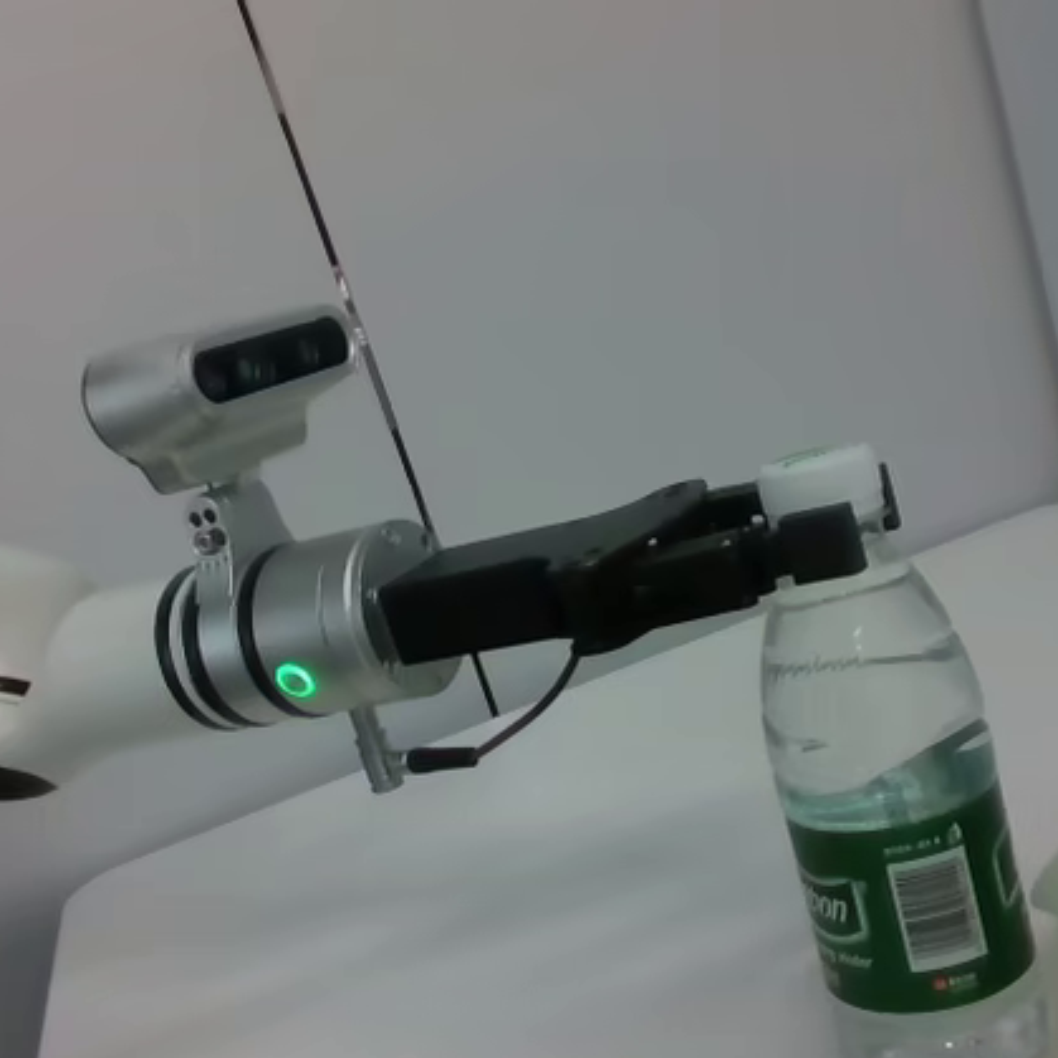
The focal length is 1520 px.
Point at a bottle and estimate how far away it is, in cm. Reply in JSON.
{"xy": [879, 751], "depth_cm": 38.7}
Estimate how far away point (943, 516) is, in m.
0.87
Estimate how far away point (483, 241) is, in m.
0.78
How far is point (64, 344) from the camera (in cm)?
73.5
